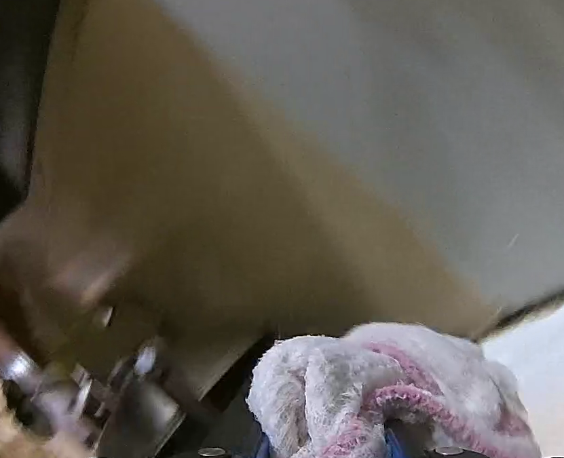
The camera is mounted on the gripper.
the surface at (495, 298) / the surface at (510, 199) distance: 0.135 m.
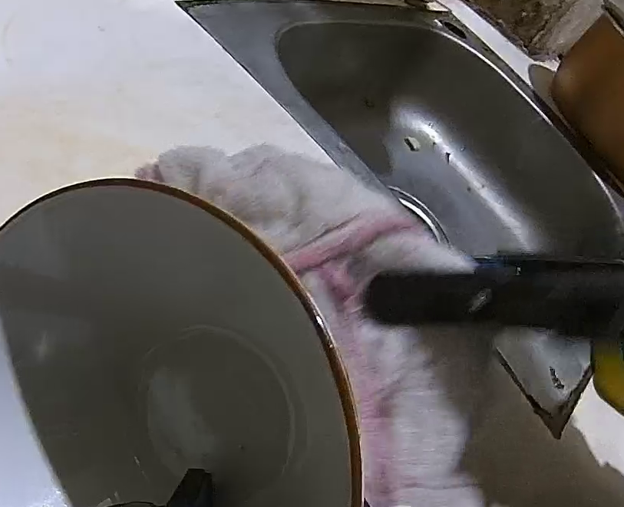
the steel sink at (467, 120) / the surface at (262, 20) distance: 0.344 m.
